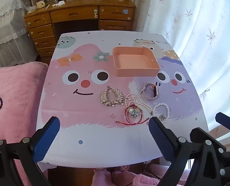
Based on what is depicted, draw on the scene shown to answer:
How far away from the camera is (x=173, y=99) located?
385mm

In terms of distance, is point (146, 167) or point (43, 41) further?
point (43, 41)

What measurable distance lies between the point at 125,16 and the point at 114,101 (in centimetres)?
94.3

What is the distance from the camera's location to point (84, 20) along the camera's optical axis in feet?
3.02

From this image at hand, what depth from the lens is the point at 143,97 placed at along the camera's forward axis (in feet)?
1.23

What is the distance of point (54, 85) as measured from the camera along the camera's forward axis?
36.0 cm

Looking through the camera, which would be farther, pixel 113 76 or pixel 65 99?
pixel 113 76

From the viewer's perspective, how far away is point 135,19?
34.56 inches

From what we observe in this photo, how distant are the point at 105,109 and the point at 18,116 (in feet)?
1.61

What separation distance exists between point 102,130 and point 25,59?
151.0 cm

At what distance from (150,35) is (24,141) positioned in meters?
0.74

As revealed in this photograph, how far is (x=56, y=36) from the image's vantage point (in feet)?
3.25

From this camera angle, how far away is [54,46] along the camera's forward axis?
109.7 cm

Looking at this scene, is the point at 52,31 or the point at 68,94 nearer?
the point at 68,94

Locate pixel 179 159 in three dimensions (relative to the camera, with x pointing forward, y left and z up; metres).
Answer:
(0.053, -0.044, -0.045)

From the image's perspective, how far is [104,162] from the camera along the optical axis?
0.26m

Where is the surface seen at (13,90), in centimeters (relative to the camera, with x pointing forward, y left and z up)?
(45.2, 62.6, -0.1)
